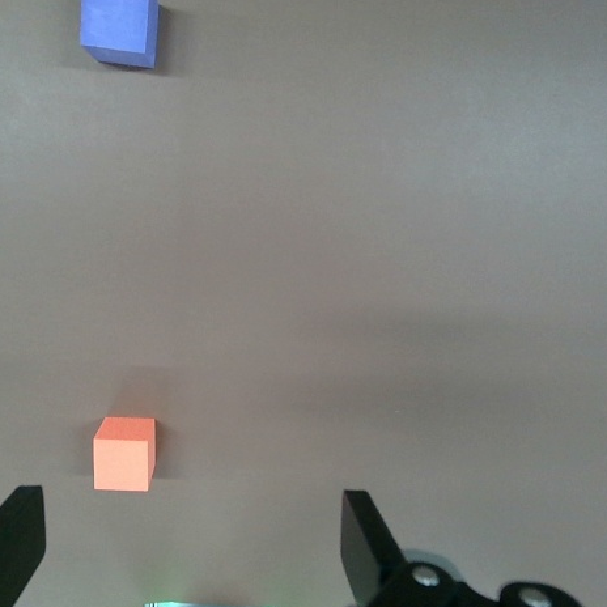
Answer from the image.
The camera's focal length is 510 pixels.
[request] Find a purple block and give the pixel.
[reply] (118, 29)
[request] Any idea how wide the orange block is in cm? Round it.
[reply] Approximately 7 cm
